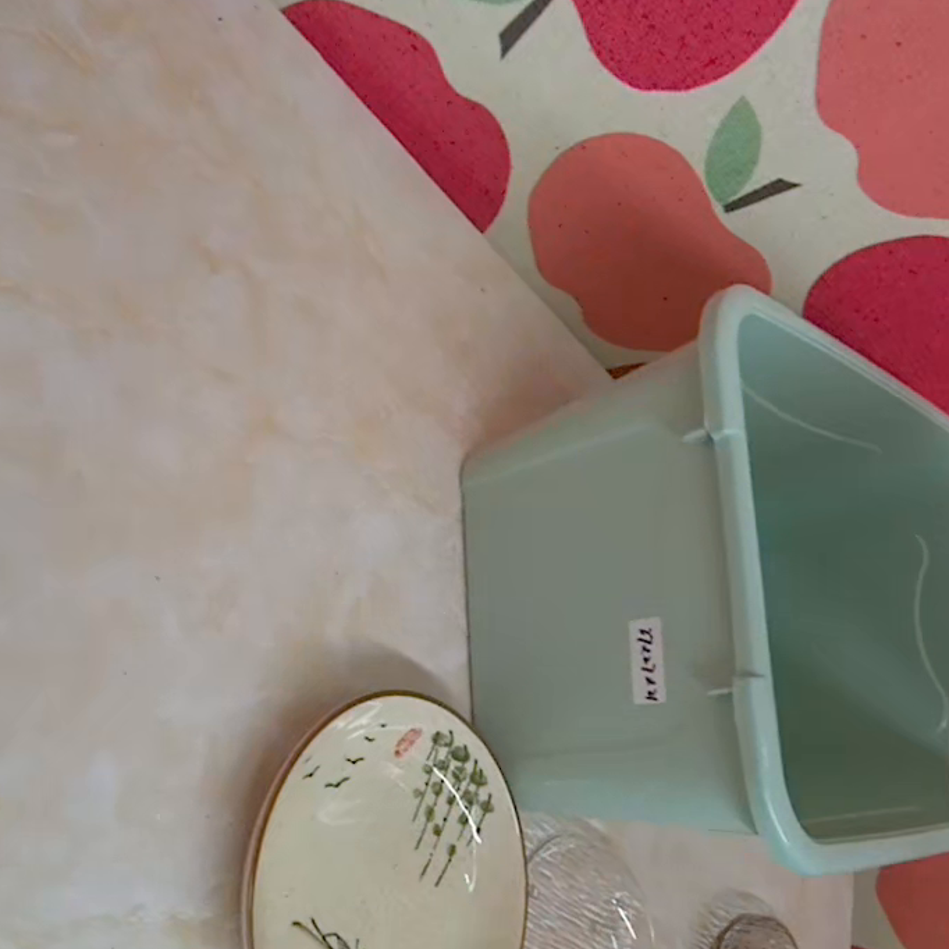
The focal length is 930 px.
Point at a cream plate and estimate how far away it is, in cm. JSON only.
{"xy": [383, 895], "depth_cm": 47.1}
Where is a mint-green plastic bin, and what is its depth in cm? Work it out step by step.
Position in the image: (727, 541)
Opposite edges: (691, 827), (761, 294)
Span in pixels = sqrt((761 - 691)^2 + (827 - 294)^2) = 538 px
Physical span ≈ 23.8 cm
Depth = focal length * physical span / span in pixels = 930 * 23.8 / 538 = 41.1 cm
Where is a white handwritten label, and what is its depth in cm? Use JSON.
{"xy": [643, 629], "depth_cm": 45.1}
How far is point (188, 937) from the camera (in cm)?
40.3
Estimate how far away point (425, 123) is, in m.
0.590
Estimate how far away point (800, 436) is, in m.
0.607
